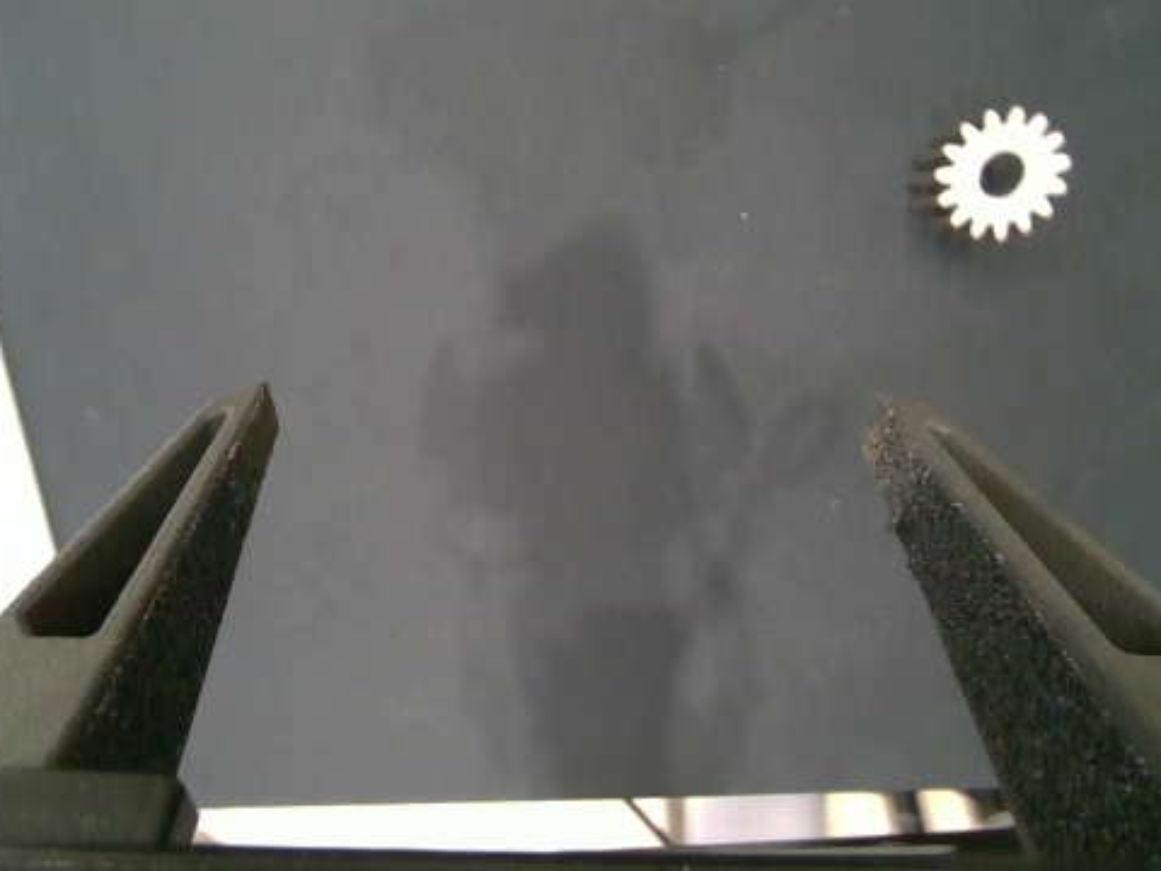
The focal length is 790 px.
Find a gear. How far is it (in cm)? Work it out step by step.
Location: (1019, 141)
Edges: (937, 181), (1067, 168)
Span in pixels = sqrt((1067 - 937)^2 + (181 - 168)^2) = 131 px
True span: about 4.3 cm
Distance from the camera = focal length * true span / span in pixels = 790 * 4.3 / 131 = 25.9 cm
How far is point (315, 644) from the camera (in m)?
0.36
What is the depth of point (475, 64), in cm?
29.5
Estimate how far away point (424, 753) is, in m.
0.37
